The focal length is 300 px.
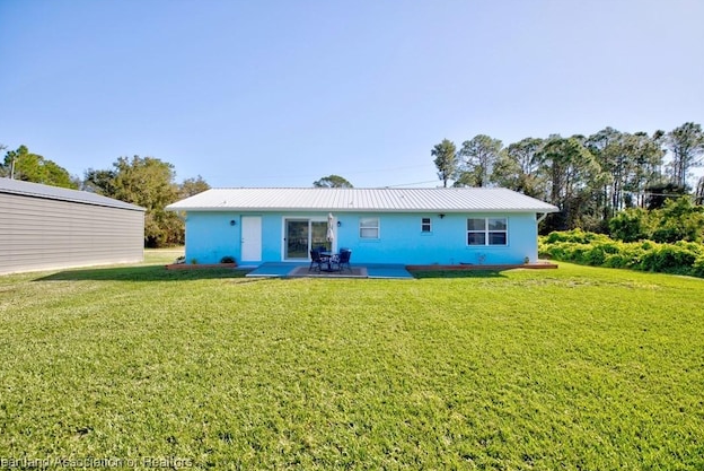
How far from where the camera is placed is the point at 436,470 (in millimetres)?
2210

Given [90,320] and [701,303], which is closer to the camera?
[90,320]

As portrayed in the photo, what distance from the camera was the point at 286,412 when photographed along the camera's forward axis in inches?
112

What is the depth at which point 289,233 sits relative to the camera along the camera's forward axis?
1298 centimetres

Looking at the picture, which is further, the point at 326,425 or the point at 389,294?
the point at 389,294

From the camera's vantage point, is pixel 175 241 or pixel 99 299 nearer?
pixel 99 299

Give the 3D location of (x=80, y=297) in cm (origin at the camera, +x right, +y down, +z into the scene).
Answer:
(-648, 149, 704)

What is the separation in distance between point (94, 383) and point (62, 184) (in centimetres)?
3843

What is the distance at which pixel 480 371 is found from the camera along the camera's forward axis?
3.65 meters

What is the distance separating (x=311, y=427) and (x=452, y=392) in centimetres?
154

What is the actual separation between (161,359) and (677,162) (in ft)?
165

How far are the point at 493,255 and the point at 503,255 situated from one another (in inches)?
16.7

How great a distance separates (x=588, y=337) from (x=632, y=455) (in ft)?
9.18

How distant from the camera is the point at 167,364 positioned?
373 centimetres

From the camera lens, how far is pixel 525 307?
630 centimetres

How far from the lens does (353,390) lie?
323cm

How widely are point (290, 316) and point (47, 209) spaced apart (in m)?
13.4

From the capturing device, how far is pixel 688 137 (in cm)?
3286

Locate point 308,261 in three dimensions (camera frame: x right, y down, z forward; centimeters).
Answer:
(-186, 112, 1275)

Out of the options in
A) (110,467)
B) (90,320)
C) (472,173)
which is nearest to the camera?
(110,467)

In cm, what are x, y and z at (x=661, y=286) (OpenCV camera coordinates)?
(875, 144, 851)

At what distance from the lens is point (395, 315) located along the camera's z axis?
18.9 feet

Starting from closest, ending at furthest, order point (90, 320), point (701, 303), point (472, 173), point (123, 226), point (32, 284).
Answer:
point (90, 320)
point (701, 303)
point (32, 284)
point (123, 226)
point (472, 173)
